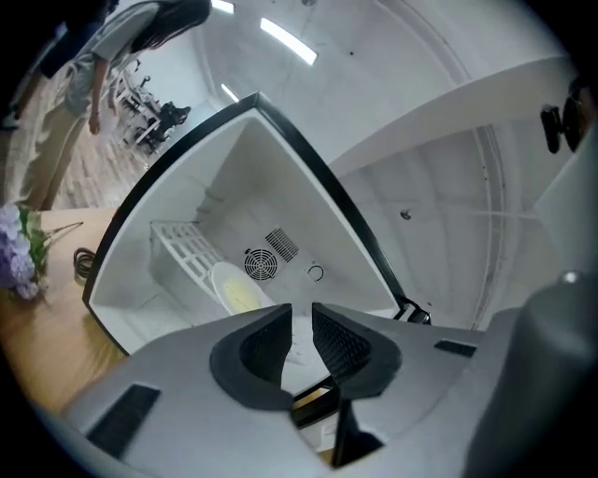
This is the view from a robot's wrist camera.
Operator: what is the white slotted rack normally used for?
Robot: holding items up like a shelf
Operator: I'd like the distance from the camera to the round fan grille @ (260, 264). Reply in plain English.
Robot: Approximately 0.335 m.
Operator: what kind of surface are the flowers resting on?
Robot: they're on a light brown wooden-looking tabletop.
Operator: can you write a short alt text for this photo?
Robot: a fisheye view past a grey gripper into an open white compartment with a rack and a round vent, with a person standing in the background.
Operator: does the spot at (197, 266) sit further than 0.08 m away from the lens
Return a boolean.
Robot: true
